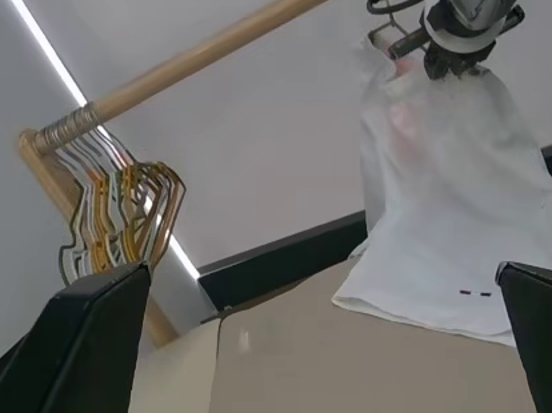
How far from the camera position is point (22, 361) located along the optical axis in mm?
66

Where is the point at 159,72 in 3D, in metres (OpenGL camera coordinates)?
(-0.150, 0.171, -0.694)

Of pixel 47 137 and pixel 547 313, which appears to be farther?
pixel 47 137

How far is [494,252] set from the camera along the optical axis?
527 millimetres

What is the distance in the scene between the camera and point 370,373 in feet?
1.560

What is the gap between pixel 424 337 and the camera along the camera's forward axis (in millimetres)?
482

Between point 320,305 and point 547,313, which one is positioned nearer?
point 547,313

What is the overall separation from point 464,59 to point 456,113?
7.6 centimetres

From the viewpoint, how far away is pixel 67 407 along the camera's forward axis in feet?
0.210

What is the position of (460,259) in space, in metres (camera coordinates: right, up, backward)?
(0.193, -0.055, -0.547)

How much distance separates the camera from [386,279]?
0.590 metres

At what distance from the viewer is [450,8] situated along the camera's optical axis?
1.471 ft

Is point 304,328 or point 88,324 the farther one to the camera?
point 304,328

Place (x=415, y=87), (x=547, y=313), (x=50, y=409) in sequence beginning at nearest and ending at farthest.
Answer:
(x=50, y=409)
(x=547, y=313)
(x=415, y=87)

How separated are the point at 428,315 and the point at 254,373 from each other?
0.658 feet

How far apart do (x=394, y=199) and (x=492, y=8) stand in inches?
9.67

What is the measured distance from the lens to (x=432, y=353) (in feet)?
1.505

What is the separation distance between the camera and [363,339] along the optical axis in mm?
525

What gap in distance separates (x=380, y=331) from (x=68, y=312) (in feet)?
1.580

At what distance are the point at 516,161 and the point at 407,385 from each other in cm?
26.4

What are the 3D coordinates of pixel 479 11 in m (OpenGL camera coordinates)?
(0.161, 0.155, -0.431)

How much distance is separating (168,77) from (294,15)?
0.184m

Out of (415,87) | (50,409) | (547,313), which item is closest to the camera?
(50,409)
